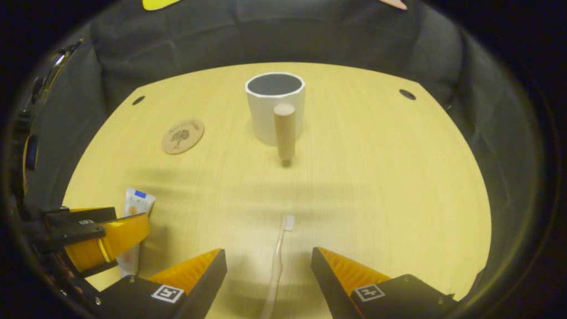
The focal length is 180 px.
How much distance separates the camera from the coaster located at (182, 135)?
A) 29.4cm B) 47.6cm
A) 29.4cm
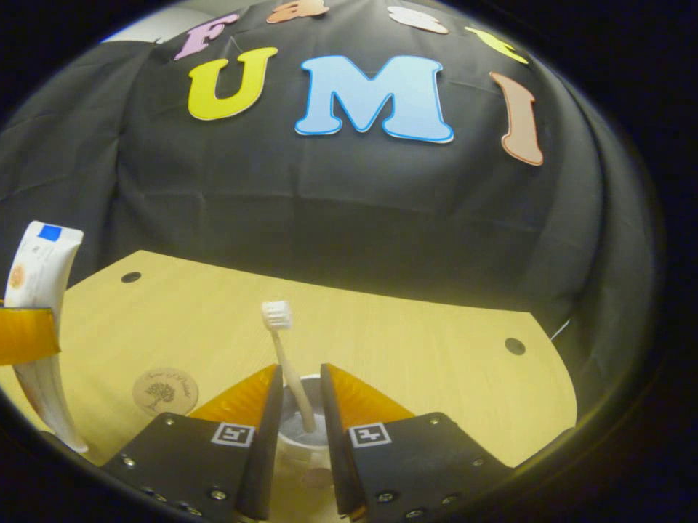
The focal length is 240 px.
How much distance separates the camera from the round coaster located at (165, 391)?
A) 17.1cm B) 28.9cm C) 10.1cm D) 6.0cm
A) 17.1cm
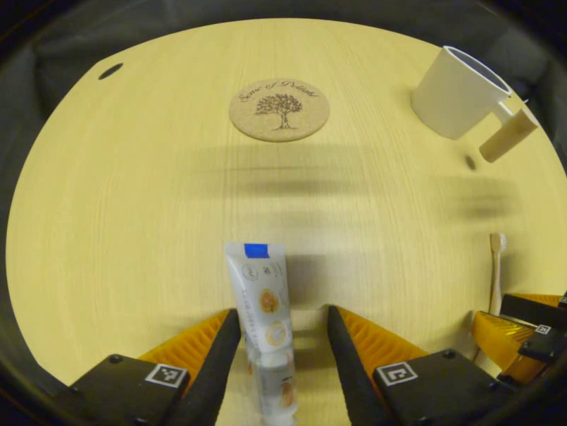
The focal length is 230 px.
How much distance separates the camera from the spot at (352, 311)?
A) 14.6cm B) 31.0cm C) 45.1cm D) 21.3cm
A) 14.6cm
